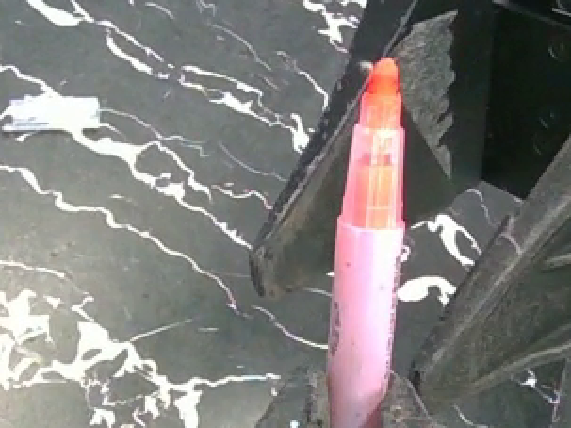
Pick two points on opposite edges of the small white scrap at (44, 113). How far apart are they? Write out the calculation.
True size ≈ 4.3 cm
Edges: (4, 113), (98, 113)
Size in the image = 98 - 4 = 94 px
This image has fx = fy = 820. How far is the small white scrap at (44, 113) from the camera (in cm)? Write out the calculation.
Depth = focal length · true size / size in the image = 820 · 4.3 / 94 = 37.5 cm
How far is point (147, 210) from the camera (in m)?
0.40
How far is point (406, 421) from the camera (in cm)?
11.3
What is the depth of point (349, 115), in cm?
17.7
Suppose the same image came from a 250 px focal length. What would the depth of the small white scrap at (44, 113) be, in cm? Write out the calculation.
Depth = focal length · true size / size in the image = 250 · 4.3 / 94 = 11.4 cm
